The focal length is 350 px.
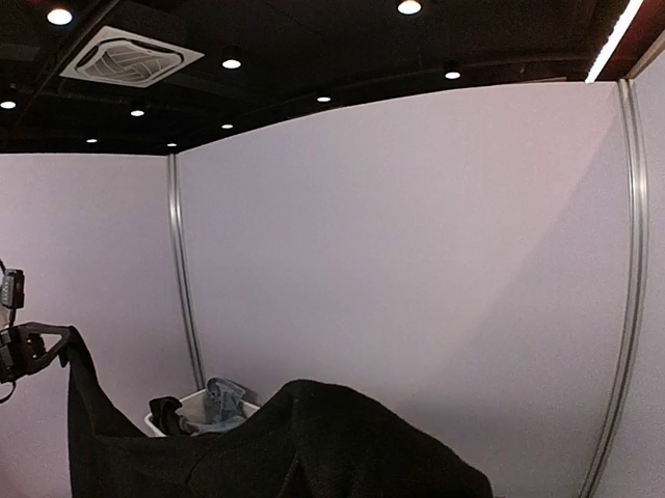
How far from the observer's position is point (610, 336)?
0.528 meters

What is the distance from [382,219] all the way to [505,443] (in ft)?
1.909

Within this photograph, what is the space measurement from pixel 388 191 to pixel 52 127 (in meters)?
4.400

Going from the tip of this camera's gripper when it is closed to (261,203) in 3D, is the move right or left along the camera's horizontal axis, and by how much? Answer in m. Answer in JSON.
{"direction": "left", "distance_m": 0.187}

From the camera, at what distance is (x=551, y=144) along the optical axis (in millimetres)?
552

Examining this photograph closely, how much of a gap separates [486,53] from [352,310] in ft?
9.275

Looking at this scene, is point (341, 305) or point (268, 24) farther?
point (268, 24)

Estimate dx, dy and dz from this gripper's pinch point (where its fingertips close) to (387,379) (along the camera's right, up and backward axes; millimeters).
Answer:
(121, -253, -683)

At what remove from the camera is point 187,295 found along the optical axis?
1.077m

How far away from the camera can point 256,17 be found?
2.160 meters

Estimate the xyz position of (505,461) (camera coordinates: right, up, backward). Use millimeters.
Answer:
(396, -495, -650)

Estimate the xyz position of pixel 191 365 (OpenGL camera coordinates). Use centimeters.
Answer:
(-48.6, -40.4, -109.6)

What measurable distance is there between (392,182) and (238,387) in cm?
75.8

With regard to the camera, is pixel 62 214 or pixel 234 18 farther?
pixel 234 18

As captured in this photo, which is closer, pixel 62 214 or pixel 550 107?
pixel 550 107

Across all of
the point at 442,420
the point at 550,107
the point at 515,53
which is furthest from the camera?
the point at 515,53

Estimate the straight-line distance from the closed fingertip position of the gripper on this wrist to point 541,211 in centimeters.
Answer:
62.9

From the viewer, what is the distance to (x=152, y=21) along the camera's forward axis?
1.957 metres

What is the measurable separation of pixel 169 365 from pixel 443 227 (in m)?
0.923

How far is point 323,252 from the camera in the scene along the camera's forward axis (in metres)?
0.816

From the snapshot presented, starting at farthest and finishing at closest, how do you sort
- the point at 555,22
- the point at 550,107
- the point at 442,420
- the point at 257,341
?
the point at 555,22 > the point at 257,341 > the point at 442,420 > the point at 550,107

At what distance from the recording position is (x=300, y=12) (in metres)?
2.163

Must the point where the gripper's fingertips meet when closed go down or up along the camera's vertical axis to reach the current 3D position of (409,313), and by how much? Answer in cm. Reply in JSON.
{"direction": "down", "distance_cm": 8.9}

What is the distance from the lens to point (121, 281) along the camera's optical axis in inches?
34.78

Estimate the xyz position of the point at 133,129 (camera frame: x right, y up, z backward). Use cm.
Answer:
(-252.0, 148.5, -379.0)

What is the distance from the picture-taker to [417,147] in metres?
0.679

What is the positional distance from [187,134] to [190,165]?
3846mm
